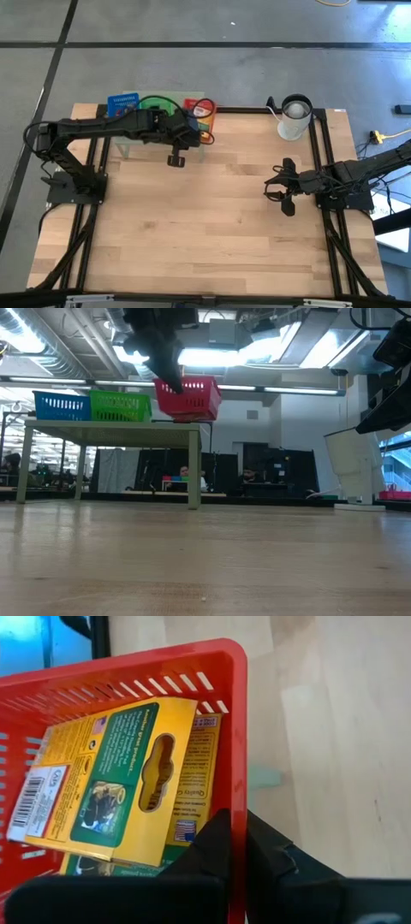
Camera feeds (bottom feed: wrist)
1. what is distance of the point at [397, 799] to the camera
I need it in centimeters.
That's 25.6 cm.
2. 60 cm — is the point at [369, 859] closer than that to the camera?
yes
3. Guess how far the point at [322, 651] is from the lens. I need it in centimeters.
Close to 29.4 cm.
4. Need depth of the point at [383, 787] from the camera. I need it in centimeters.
Around 26.2 cm.
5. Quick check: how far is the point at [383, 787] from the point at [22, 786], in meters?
The distance is about 0.302 m.
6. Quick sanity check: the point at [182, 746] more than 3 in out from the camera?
yes
